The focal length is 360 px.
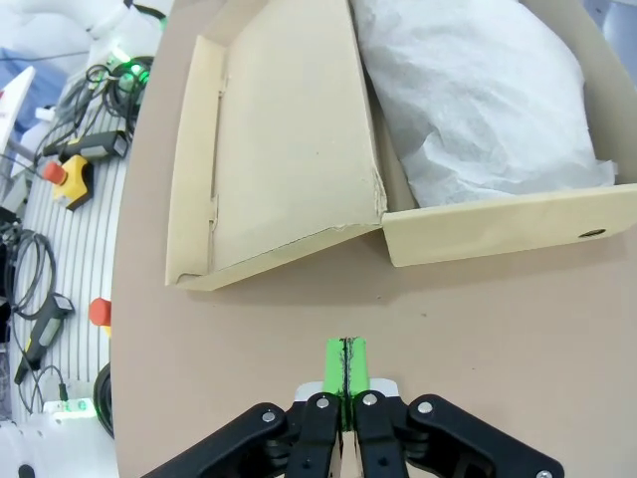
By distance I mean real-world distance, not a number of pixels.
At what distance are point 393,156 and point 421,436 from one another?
273 mm

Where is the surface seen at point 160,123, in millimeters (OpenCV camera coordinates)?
(-210, -165, 433)

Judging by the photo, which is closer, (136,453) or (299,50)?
(299,50)

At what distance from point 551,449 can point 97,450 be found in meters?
0.567

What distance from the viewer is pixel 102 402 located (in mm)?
440

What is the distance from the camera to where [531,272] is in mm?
268

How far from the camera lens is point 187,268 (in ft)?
1.078

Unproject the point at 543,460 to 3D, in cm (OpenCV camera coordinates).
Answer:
(5.6, 5.3, 6.6)

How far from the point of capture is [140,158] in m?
0.425

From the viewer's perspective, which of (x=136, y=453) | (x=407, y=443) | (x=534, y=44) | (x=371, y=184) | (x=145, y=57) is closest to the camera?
(x=407, y=443)

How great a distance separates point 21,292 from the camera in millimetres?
614

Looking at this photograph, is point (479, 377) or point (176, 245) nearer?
point (479, 377)

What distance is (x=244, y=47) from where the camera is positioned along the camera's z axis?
0.380 metres

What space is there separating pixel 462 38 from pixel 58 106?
998mm

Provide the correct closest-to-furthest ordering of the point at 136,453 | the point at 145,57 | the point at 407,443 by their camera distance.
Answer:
the point at 407,443
the point at 136,453
the point at 145,57

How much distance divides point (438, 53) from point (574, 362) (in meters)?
0.278

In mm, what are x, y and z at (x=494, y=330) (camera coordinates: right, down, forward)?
(144, 67, 265)

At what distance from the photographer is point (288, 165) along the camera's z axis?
10.45 inches

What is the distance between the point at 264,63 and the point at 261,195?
14.6 centimetres

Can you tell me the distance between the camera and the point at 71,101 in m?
0.725

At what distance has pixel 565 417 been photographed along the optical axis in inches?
8.92

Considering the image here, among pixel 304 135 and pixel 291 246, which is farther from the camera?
pixel 304 135

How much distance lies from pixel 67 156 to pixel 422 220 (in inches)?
28.81
